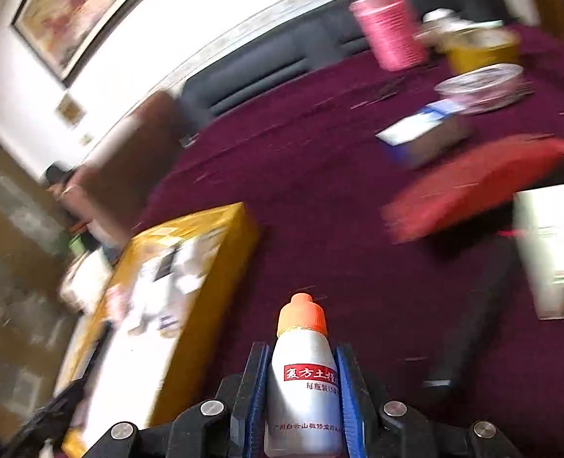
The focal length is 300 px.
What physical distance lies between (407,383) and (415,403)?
14mm

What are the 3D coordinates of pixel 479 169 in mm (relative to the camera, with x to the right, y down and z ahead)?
(137, -48, 177)

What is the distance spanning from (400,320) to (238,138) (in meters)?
0.50

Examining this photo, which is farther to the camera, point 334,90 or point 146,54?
point 146,54

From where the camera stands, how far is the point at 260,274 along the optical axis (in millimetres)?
290

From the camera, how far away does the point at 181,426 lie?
0.207ft

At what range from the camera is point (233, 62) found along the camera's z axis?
143.1 cm

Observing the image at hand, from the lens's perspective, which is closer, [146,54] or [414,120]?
[414,120]

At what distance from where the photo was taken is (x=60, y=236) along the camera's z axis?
104.21 inches

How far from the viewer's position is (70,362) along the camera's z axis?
207.7cm

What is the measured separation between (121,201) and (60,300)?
6.549 ft

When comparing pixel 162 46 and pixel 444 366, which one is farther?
pixel 162 46

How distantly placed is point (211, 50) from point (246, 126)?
4.445ft

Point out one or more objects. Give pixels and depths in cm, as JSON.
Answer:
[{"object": "red pouch", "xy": [474, 184], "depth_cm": 17.1}, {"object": "small white bottle", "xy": [300, 395], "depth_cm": 8.8}, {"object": "maroon cloth", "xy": [328, 179], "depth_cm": 33.3}, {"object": "round tin", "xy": [480, 81], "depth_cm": 26.7}, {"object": "pink cup", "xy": [389, 28], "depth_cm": 38.4}, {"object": "blue-and-white box", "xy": [421, 130], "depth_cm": 25.2}]

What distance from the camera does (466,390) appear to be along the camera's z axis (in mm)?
130

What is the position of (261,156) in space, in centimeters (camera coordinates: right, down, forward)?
(-3.3, -11.6, 46.8)

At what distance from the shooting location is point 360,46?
118.8cm

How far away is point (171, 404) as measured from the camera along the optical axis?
20.3cm
